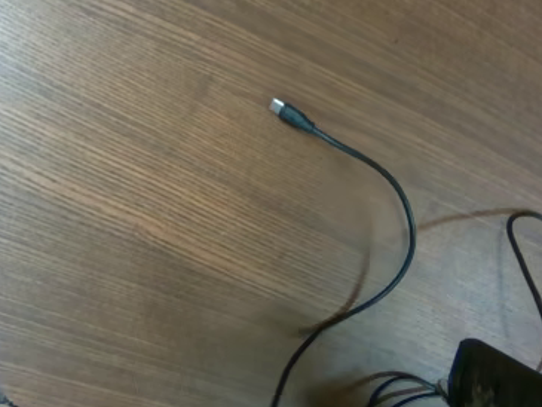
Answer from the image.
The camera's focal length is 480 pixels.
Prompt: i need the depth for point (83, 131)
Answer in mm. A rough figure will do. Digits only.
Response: 254

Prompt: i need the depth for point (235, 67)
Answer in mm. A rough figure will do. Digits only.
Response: 272

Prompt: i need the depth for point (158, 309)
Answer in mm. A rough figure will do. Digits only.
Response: 284

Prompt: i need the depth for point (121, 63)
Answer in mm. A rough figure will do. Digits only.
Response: 254

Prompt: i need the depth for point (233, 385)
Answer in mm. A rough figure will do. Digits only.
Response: 307

